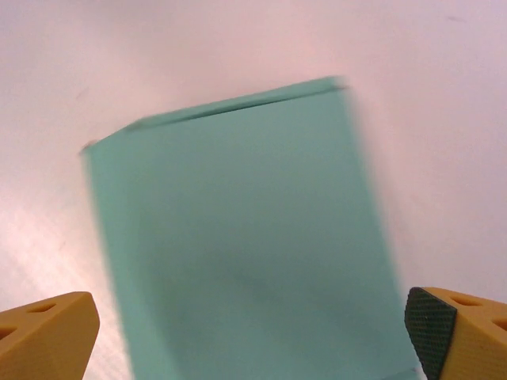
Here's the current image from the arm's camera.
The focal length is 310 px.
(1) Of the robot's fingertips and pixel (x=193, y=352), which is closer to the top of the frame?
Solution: The robot's fingertips
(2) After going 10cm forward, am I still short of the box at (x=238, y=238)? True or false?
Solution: False
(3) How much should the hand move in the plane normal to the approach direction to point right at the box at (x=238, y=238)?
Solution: Left by 1.0cm, down by 2.8cm
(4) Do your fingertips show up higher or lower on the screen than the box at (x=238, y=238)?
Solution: Lower
